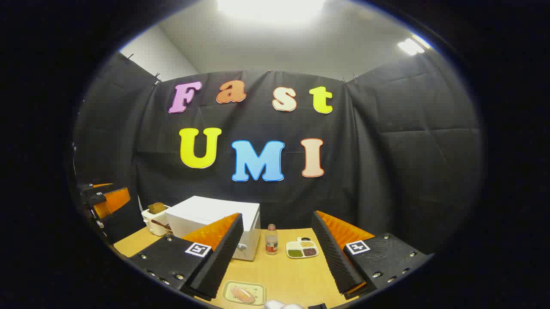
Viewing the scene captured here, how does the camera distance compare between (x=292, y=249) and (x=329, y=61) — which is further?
(x=329, y=61)

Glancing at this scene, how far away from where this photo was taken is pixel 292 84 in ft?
3.042

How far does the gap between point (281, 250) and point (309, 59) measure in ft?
8.329

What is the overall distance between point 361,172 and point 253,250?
79.2cm

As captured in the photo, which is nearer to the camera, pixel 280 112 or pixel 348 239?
pixel 348 239

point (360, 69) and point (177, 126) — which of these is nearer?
point (177, 126)

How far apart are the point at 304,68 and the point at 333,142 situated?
1740 millimetres

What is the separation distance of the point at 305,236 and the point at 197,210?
60.5 centimetres

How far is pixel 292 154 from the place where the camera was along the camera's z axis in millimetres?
915

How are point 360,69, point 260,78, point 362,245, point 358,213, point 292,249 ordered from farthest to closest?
point 360,69 > point 260,78 > point 358,213 > point 292,249 > point 362,245

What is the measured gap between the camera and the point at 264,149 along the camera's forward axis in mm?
898

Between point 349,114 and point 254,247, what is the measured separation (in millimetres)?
1149

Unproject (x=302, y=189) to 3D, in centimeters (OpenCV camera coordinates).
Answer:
(18.6, 24.4, 91.1)

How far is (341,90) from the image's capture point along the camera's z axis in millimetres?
948

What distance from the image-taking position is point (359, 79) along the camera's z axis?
76.7cm

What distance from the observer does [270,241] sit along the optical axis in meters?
0.496

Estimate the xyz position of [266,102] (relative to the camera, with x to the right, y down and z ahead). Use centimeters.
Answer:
(-6.7, -44.5, 90.0)

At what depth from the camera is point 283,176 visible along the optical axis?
0.906 meters

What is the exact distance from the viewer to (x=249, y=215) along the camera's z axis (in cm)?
53.4

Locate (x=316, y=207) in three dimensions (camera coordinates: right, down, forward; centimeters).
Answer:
(29.5, 40.5, 90.7)

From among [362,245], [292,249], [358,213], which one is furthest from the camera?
[358,213]

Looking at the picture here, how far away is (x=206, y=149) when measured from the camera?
84.8 centimetres

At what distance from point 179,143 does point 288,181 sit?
2.785 feet
